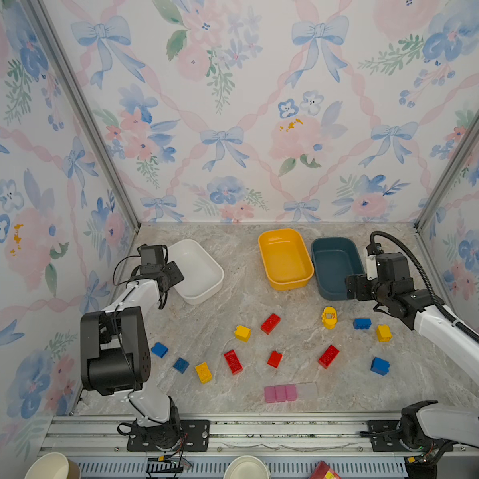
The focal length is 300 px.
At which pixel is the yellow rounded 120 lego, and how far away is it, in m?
(329, 313), 0.946 m
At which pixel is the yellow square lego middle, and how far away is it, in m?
(242, 333), 0.909 m
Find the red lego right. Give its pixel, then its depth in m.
(331, 351), 0.880 m
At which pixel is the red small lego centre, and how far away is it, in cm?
(275, 357), 88.1 cm
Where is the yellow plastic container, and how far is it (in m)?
(287, 263), 1.092 m
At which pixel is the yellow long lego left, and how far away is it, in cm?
(202, 368), 84.8 cm
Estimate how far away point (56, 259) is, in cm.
78.5
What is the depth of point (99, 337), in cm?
48.1
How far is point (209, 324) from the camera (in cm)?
95.1
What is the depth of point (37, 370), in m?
0.72
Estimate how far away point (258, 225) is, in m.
1.23
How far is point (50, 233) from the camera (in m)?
0.76
